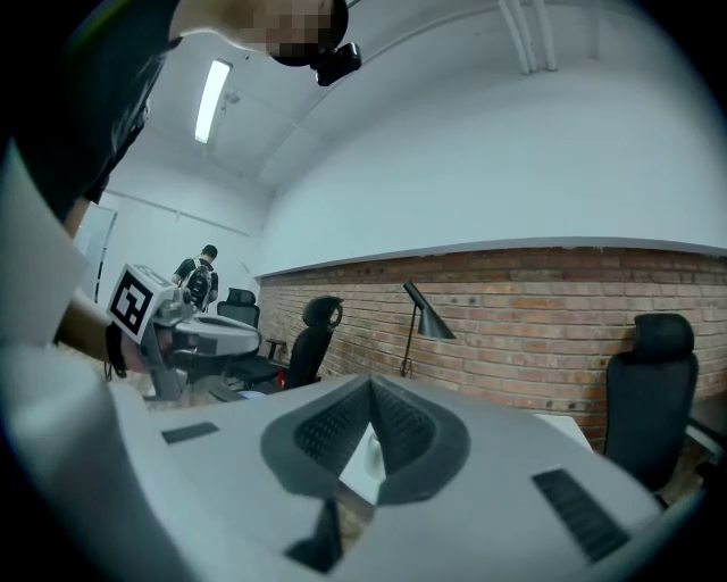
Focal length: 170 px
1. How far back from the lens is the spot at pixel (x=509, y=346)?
approximately 58.1 centimeters
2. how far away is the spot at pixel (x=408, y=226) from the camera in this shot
approximately 84.4 centimeters
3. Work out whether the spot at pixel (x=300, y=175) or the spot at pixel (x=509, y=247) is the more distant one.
the spot at pixel (x=300, y=175)
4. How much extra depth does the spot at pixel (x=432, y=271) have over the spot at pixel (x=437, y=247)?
approximately 12.6 centimeters
